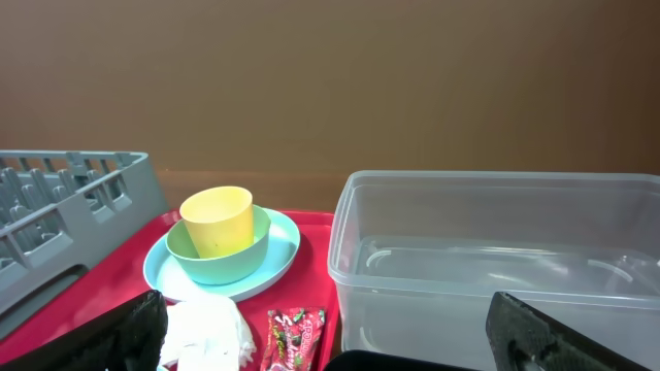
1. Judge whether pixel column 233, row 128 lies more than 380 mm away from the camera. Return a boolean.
True
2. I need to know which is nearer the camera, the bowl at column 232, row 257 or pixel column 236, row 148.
The closer one is the bowl at column 232, row 257.
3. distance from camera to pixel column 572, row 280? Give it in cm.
It's 34.0 cm away.
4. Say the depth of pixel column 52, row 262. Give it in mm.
I'd estimate 354 mm.
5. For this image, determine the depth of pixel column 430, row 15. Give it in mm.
501 mm, roughly.
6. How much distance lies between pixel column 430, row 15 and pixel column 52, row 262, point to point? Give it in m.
Somewhere around 0.582 m.
